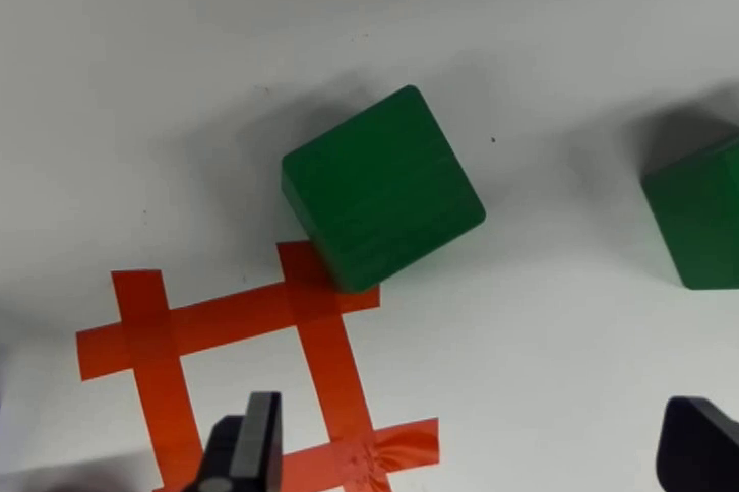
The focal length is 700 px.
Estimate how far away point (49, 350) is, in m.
0.263
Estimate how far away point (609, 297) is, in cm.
27.9
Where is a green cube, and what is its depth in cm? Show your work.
Location: (380, 195)
Endpoints: (308, 233), (451, 150)
Size in pixels = sqrt((451 - 308)^2 + (233 - 150)^2) = 165 px
True size: about 5.3 cm
Distance from the camera = focal length * true size / size in pixels = 700 * 5.3 / 165 = 22.5 cm
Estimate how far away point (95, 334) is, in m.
0.264
